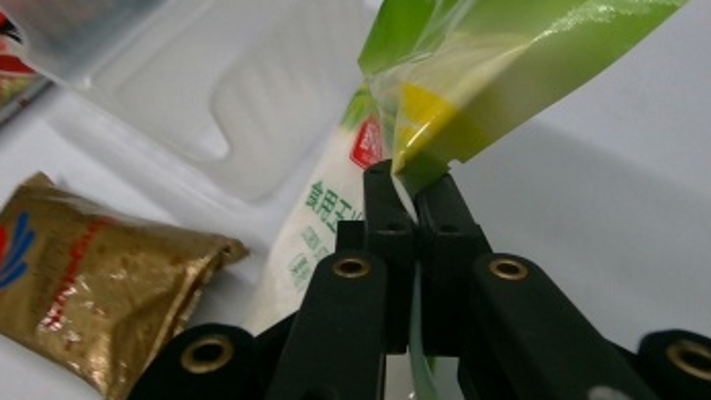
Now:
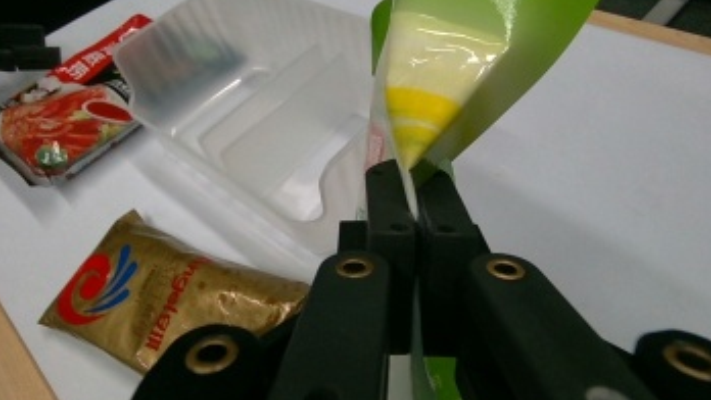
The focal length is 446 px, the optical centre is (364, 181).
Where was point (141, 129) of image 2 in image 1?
[53, 82]
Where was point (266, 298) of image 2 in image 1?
[172, 257]
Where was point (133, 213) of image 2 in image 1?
[41, 176]
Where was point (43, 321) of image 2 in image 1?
out of view
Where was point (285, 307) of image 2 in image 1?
[194, 265]
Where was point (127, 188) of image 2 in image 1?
[41, 150]
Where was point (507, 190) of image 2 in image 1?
hidden
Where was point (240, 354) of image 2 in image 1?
on the gripper
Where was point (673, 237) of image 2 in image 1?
[663, 142]
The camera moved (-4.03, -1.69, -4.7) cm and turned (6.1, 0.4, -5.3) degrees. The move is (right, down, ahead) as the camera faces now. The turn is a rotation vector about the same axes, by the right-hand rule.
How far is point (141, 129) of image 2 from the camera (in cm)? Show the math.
Same point in image 1: (53, 82)
Lens distortion: small
With the camera's turn undone = (53, 82) rotated by (-6.1, -0.4, 5.3) degrees = (63, 103)
Shift in x = 63 − 141 = -78 px
Pixels from centre = 63 − 364 = -301 px
Depth = (focal length × move right − pixels from centre × move ahead) ÷ shift = (446 × (-4.03) − (-301) × (-4.7)) ÷ (-78) = (-1797.38 − 1414.7) ÷ (-78) = -3212.08 ÷ (-78) = 41.2 cm
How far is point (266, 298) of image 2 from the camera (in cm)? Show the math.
Same point in image 1: (172, 257)
Lens distortion: small
With the camera's turn undone = (172, 257) rotated by (-6.1, -0.4, 5.3) degrees = (155, 288)
Shift in x = 155 − 266 = -111 px
Pixels from centre = 155 − 364 = -209 px
Depth = (focal length × move right − pixels from centre × move ahead) ÷ shift = (446 × (-4.03) − (-209) × (-4.7)) ÷ (-111) = (-1797.38 − 982.3) ÷ (-111) = -2779.68 ÷ (-111) = 25.0 cm
